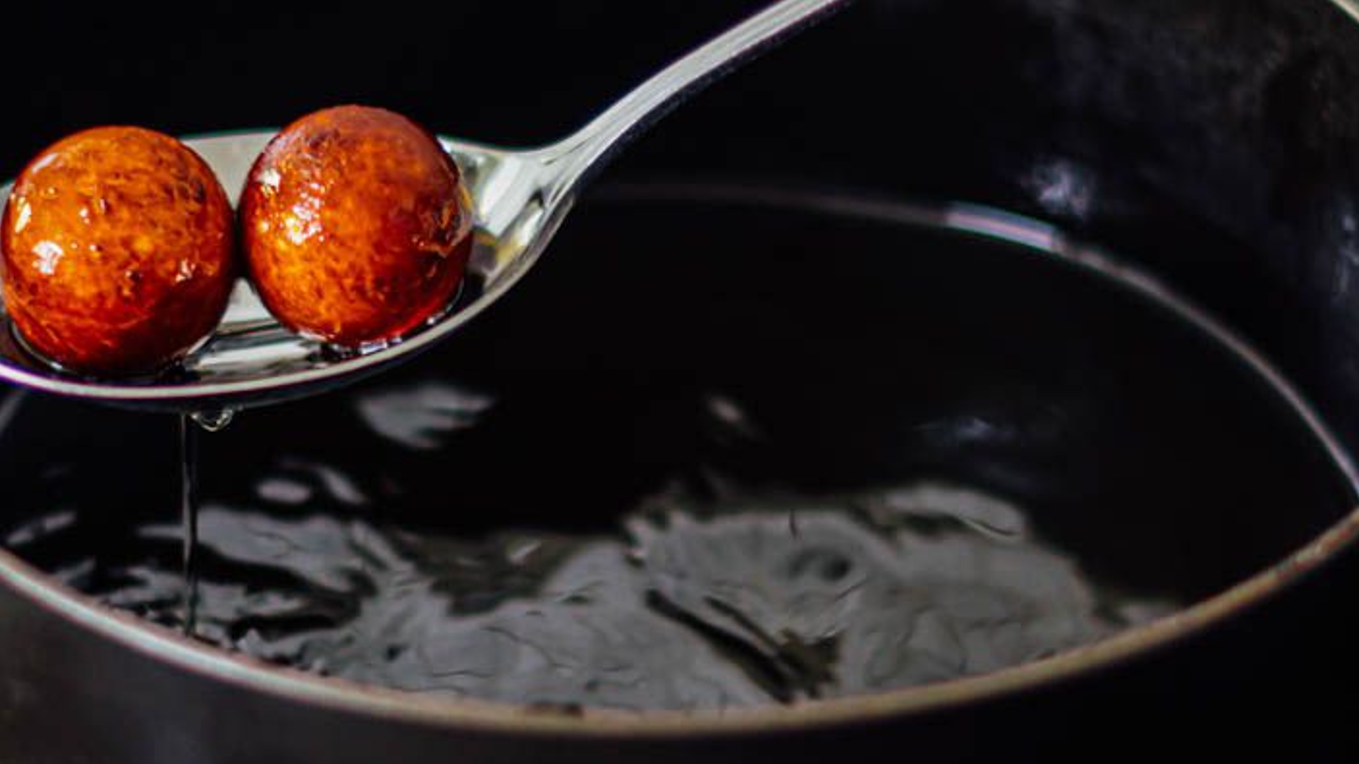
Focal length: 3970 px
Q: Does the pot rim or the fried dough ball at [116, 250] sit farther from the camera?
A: The fried dough ball.
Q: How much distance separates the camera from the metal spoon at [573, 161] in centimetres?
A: Somewhere near 66.3 cm.
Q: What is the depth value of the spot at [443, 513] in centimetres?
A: The depth is 67.7 cm.
